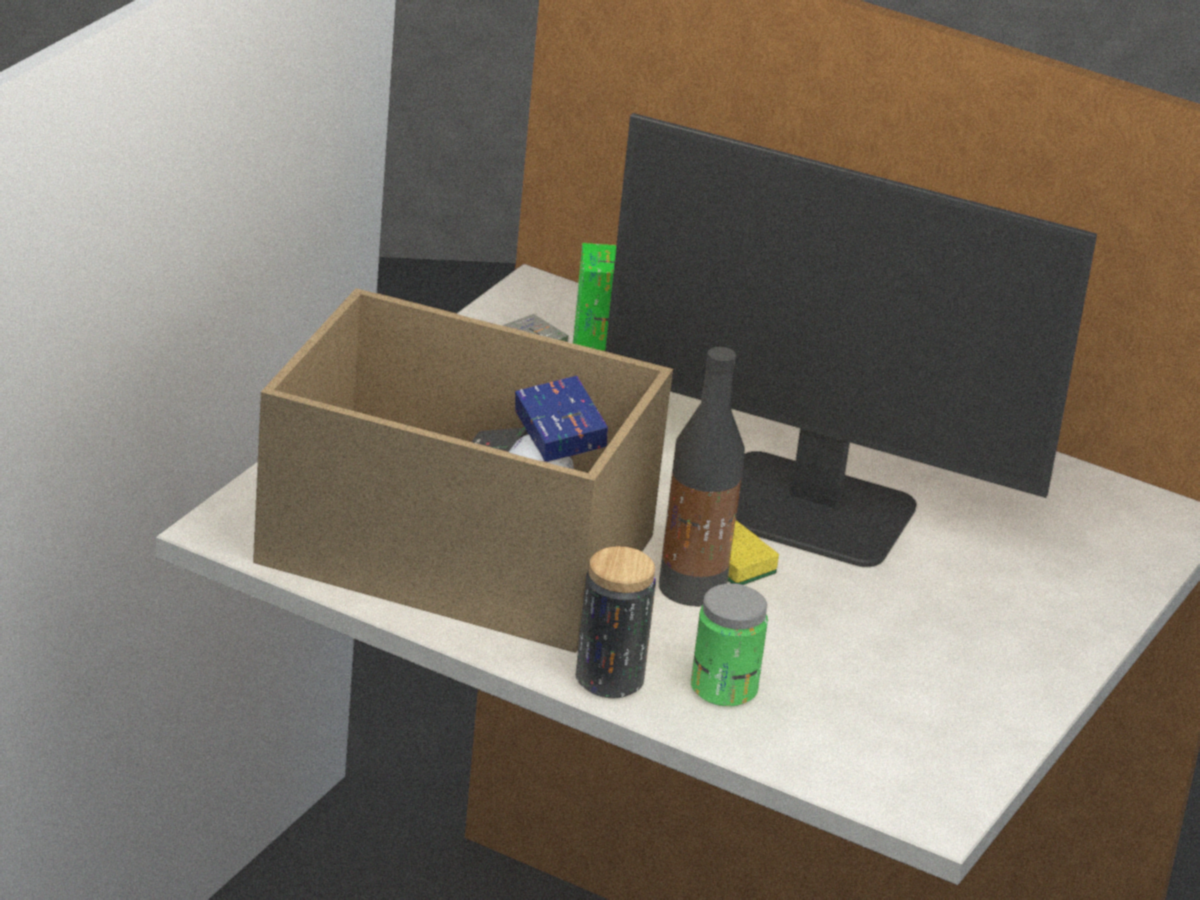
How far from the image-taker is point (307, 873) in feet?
15.79

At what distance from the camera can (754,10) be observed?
408.5 centimetres

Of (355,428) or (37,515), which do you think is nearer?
(355,428)

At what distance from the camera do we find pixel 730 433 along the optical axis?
368.5 centimetres

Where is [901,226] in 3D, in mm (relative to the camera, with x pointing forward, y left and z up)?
(3747, -330, 245)

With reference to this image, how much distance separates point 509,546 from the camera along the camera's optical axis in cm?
364.4

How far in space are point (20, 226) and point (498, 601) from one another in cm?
67.7

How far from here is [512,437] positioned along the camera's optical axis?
3822 millimetres

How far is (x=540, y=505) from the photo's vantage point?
3605mm

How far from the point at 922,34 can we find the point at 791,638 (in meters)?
0.75

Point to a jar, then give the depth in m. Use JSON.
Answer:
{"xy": [616, 622], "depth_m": 3.558}

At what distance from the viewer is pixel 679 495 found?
12.200 ft

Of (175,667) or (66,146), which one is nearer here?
(66,146)

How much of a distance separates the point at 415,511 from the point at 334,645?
1.20 m

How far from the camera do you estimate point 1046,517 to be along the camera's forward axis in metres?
4.01

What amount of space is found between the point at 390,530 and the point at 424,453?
112 millimetres

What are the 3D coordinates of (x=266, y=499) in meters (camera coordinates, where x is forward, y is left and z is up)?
(3.724, 0.363, -0.054)

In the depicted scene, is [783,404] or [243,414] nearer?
[783,404]
